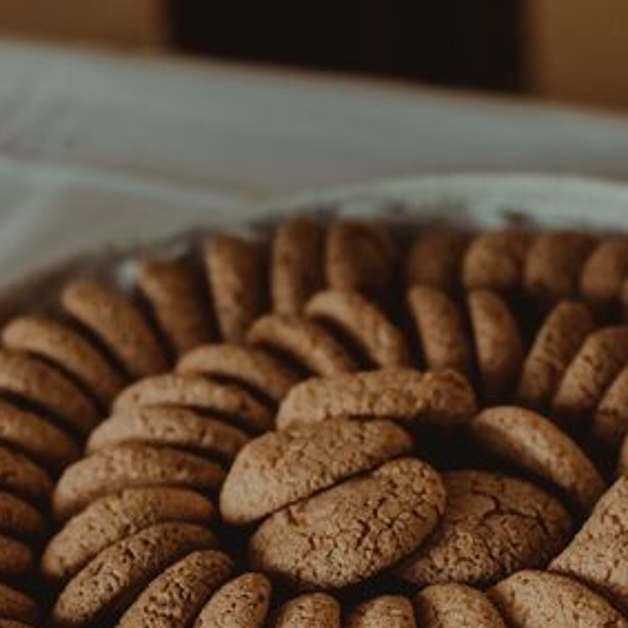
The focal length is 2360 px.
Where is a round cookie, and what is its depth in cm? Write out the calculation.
Location: (305, 464)
Edges: (220, 495), (402, 429)
Apparent size = sqrt((402 - 220)^2 + (495 - 429)^2) = 194 px
Real size ≈ 5.1 cm
Depth = focal length * real size / apparent size = 2360 * 5.1 / 194 = 62.0 cm
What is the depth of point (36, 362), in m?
0.69
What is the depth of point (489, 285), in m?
0.71
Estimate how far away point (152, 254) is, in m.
0.76
